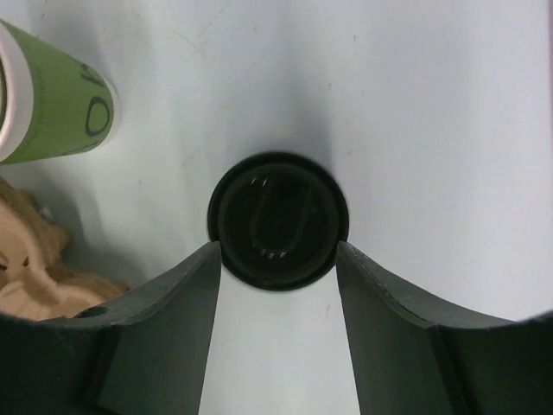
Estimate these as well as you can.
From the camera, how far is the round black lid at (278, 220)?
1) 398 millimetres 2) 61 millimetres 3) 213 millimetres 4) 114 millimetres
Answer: 3
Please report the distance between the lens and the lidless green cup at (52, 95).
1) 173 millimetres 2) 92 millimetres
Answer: 1
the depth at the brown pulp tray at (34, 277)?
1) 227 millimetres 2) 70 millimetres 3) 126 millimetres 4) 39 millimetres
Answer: 1
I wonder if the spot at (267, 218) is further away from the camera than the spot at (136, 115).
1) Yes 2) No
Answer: 2
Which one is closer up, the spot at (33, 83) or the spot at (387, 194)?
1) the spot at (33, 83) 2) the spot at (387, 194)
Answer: 1
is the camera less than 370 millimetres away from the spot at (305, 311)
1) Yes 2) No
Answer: 1
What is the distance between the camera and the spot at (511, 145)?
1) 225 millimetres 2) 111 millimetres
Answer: 1
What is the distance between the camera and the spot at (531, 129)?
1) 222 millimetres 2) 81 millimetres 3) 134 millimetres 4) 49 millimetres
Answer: 1
